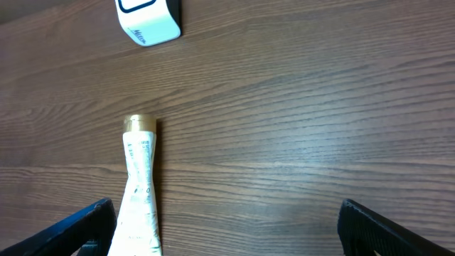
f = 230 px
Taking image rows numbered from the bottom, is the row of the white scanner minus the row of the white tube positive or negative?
positive

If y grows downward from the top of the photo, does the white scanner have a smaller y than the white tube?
yes

